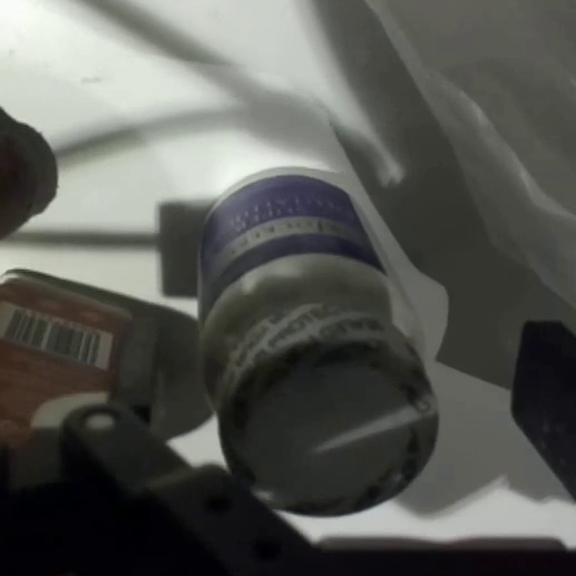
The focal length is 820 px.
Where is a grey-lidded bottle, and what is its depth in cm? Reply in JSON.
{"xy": [313, 368], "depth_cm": 14.2}
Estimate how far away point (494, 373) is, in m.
0.245
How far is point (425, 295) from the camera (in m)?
0.233
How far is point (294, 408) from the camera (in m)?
0.145
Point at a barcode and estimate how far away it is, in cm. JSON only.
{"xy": [31, 329], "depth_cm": 20.1}
